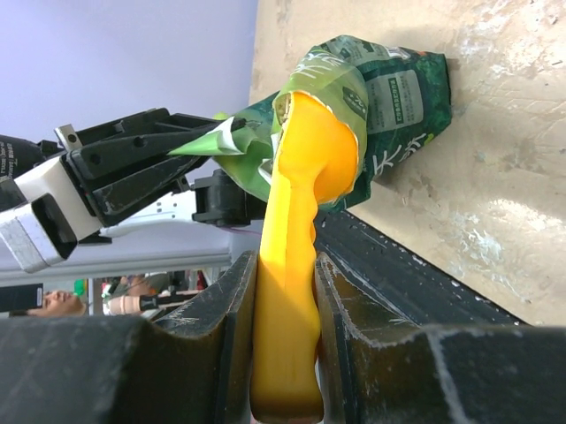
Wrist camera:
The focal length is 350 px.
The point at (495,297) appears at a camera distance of 0.276 m.
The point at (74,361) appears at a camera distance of 0.031 m.
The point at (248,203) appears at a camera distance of 0.547 m.
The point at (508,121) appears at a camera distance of 0.261 m.
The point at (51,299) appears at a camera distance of 1.313 m.
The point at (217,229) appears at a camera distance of 0.884 m.
